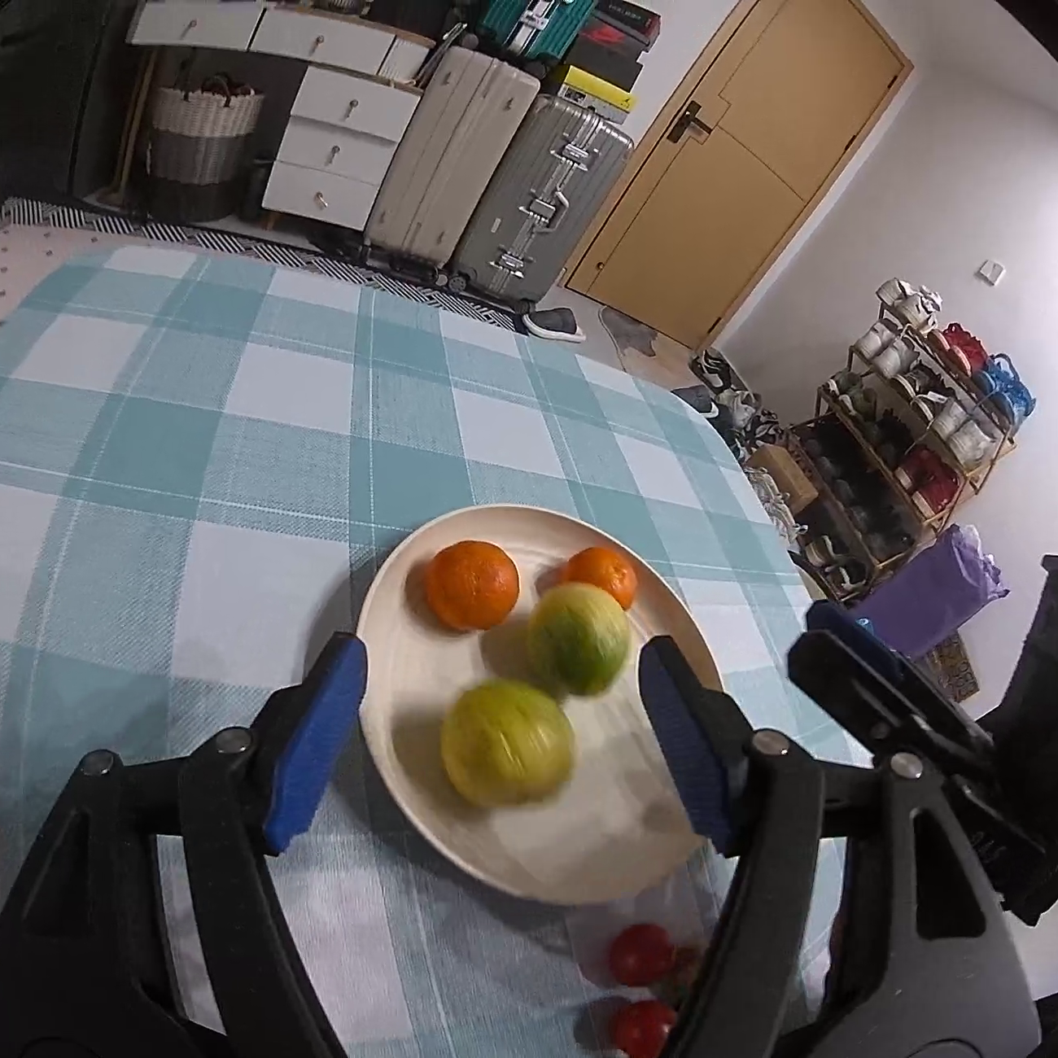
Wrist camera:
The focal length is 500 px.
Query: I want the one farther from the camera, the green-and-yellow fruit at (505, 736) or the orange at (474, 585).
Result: The orange
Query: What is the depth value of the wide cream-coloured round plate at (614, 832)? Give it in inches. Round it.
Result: Approximately 8 inches
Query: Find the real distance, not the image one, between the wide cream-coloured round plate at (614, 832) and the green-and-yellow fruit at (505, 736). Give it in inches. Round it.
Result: Approximately 4 inches
